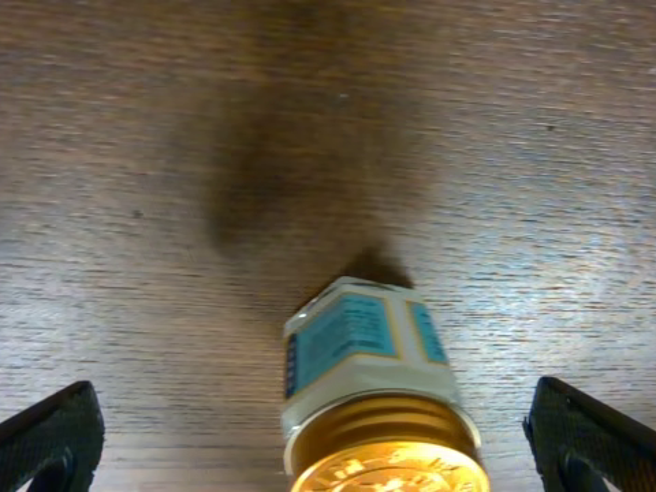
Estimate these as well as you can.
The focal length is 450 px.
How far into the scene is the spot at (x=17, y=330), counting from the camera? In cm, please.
12.6 cm
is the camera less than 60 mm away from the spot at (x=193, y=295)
No
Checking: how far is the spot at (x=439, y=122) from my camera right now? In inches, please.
4.0 in
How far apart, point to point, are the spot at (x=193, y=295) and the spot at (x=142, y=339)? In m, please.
0.023 m
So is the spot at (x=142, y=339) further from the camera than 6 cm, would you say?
Yes
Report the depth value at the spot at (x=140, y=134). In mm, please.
100 mm
